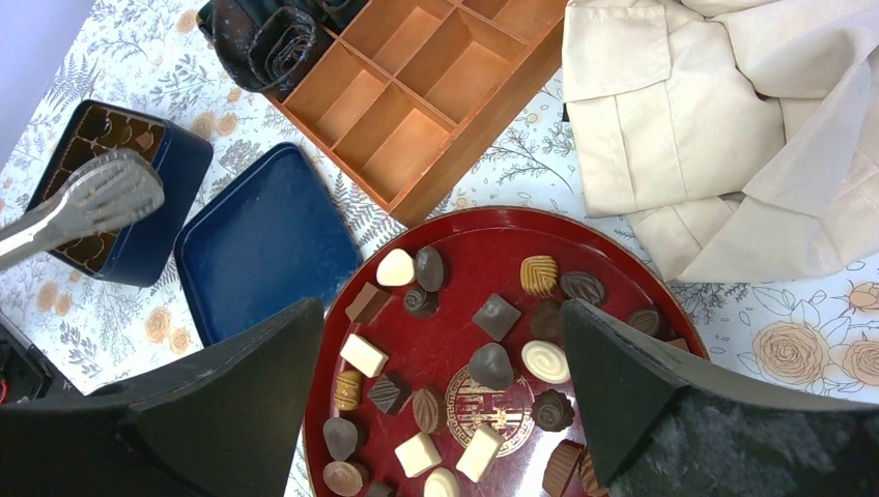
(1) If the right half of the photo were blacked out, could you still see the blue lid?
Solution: Yes.
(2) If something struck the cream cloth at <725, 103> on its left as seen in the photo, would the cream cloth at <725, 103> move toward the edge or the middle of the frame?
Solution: The edge.
